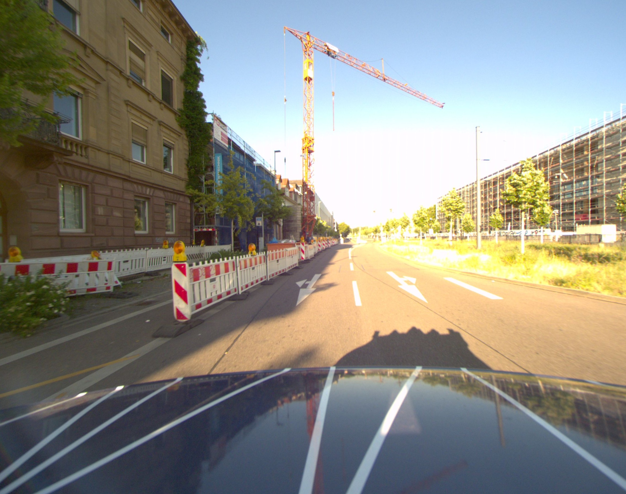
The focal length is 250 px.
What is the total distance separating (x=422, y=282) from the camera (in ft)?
27.6

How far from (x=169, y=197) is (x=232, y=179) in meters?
4.09

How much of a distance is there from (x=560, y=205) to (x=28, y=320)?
80.3 metres

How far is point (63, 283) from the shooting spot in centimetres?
767

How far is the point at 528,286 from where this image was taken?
6.66 metres

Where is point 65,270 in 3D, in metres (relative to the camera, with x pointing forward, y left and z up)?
(6.86, 6.07, -0.57)

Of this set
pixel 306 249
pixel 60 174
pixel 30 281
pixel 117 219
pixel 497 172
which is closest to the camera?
pixel 30 281

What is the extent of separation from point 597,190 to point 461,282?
58.8m

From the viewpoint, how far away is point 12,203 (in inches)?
350

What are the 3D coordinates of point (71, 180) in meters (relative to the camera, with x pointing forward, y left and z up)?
(10.20, 8.89, 2.50)

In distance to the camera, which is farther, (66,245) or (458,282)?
(66,245)

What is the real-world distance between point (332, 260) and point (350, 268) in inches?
177

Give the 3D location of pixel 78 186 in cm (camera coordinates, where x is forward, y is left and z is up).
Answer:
(1050, 888, 233)

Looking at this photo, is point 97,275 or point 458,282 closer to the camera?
point 97,275

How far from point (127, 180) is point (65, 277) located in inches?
281

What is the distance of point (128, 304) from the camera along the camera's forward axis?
7453 millimetres

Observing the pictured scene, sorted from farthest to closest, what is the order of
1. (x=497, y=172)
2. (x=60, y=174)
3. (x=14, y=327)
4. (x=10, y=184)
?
1. (x=497, y=172)
2. (x=60, y=174)
3. (x=10, y=184)
4. (x=14, y=327)

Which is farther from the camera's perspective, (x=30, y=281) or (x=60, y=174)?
(x=60, y=174)

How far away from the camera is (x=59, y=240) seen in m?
9.87

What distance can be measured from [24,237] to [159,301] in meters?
5.20

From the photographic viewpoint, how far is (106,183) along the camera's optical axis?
11552 mm

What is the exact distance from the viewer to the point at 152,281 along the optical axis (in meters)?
10.5

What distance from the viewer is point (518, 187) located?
42.9ft
